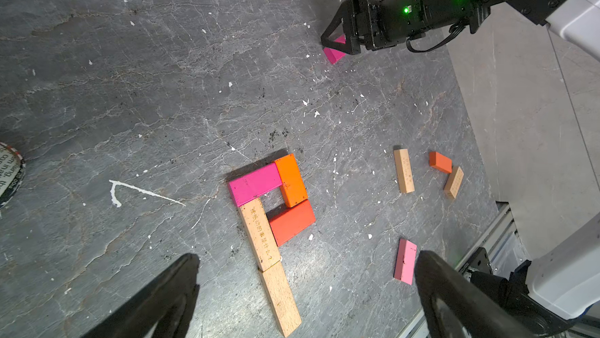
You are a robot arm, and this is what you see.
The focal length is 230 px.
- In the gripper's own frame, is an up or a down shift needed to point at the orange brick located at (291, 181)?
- down
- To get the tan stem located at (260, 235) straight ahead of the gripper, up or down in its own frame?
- down
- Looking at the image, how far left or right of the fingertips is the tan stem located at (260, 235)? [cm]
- left: 6 cm
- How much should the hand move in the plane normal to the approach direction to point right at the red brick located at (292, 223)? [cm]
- left: 2 cm and down: 13 cm
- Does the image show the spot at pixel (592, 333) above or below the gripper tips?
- below
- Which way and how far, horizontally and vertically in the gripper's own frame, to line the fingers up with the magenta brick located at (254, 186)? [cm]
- left: 6 cm and down: 8 cm
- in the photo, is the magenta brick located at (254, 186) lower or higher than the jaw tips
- higher
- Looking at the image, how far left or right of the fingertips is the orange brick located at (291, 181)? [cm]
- left: 2 cm
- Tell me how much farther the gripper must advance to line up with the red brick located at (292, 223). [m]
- about 0.15 m
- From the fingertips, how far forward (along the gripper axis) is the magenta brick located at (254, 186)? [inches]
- about 6 in
